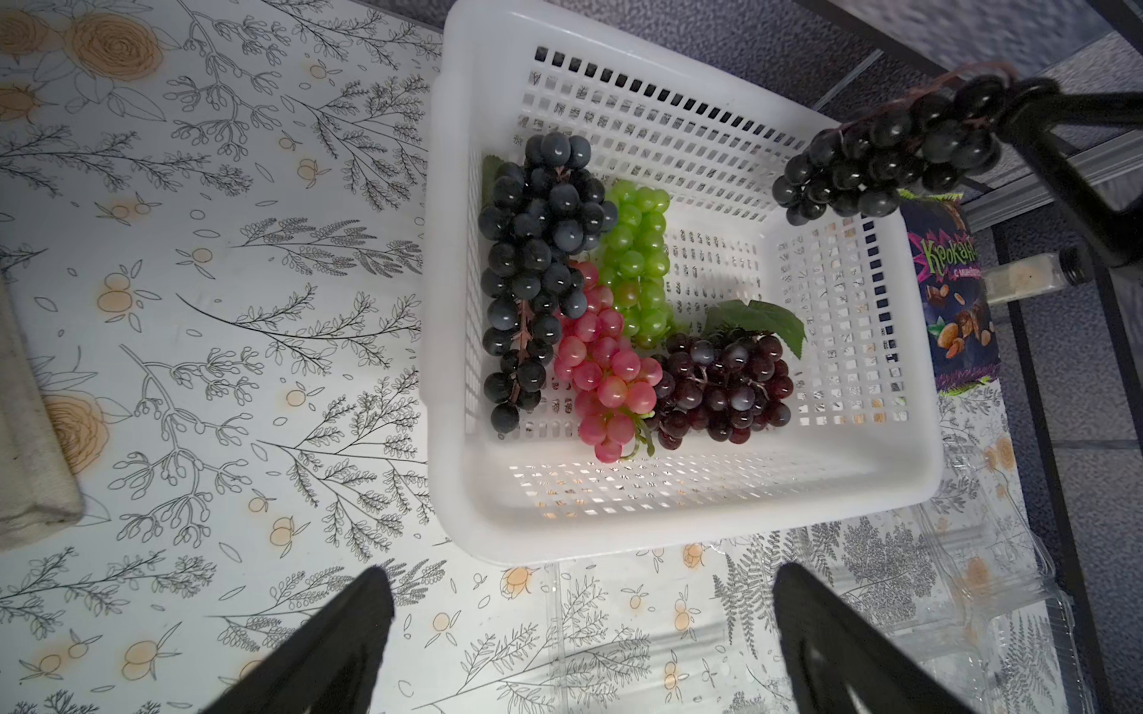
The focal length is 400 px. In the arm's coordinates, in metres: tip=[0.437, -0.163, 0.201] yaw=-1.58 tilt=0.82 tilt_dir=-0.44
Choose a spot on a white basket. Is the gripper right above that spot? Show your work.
White basket: at (684, 130)
Going straight down, the gripper lands at: (501, 535)
Offset right in the picture ≈ 0.125 m
Offset up in the picture ≈ 0.241 m
Picture right, in the arm's axes = (cos(yaw), sin(yaw)) = (cos(-1.58), sin(-1.58)) = (-0.009, -1.000)
Picture up, in the arm's axes = (-sin(yaw), cos(yaw)) = (1.000, -0.009)
Move = offset right × picture right + offset up × picture up = 0.125 × (-0.009, -1.000) + 0.241 × (1.000, -0.009) = (0.240, -0.127) m
Target = tip + move = (0.437, -0.163) + (0.240, -0.127) = (0.677, -0.290) m
Length of the move = √(0.240² + (-0.127)²) = 0.272 m
Lined up (within 0.02 m)? 0.272 ≥ 0.02, so no
